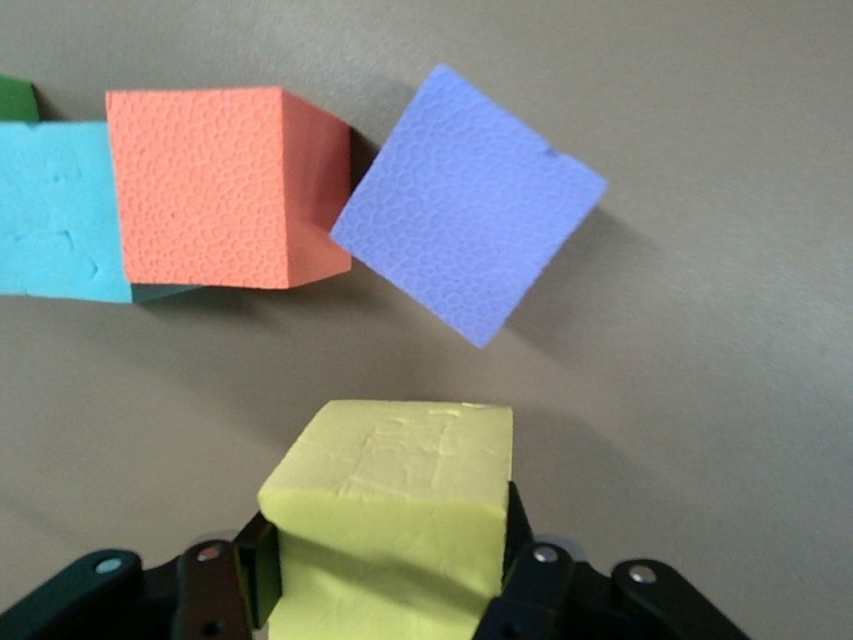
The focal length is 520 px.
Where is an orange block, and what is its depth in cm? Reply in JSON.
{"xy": [232, 176], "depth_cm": 15.6}
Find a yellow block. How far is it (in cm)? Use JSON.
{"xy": [383, 500], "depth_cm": 11.9}
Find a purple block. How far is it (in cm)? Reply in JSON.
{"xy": [467, 206], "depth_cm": 14.8}
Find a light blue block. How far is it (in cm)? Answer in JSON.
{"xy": [60, 239], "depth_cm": 17.6}
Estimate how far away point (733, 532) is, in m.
0.217
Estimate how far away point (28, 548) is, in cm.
28.7
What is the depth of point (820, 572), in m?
0.215
